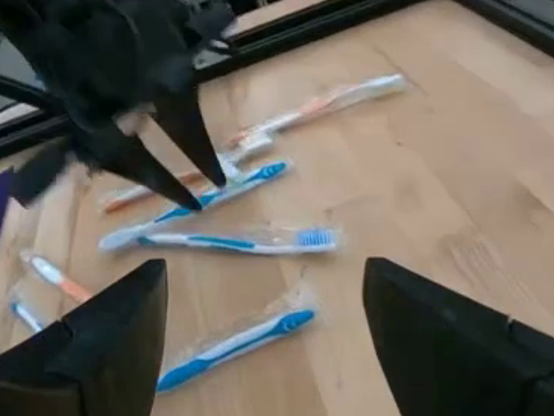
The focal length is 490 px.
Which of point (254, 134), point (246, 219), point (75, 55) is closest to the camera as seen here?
point (75, 55)

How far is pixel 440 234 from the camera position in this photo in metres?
0.364

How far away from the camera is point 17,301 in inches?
16.54

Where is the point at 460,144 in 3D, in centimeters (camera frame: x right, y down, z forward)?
(15.0, -5.3, 42.6)

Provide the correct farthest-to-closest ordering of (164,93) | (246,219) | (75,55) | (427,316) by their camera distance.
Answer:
(246,219) > (164,93) > (75,55) > (427,316)

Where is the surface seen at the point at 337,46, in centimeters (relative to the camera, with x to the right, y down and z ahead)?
(7.3, -20.0, 61.2)

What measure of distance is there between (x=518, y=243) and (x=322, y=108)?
0.781 ft

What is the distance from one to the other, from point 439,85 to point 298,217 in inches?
8.17

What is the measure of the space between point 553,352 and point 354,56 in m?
0.553

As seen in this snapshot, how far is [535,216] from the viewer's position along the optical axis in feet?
1.166

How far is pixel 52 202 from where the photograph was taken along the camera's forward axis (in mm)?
526

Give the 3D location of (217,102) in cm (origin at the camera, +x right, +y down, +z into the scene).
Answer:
(-7.3, -12.8, 58.9)

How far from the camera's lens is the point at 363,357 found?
1.014ft

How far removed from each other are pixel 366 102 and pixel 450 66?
3.66 inches

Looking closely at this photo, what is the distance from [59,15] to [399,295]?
9.87 inches

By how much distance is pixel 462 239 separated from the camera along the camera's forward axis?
35.6 centimetres

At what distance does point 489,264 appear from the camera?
13.23 inches

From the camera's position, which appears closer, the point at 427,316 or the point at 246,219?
the point at 427,316

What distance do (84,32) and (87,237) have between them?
25.3cm

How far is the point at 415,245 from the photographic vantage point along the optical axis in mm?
361

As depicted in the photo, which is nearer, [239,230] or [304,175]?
[239,230]

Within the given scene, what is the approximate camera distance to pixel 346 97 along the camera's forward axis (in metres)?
0.512

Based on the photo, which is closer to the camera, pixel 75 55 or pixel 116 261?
pixel 75 55
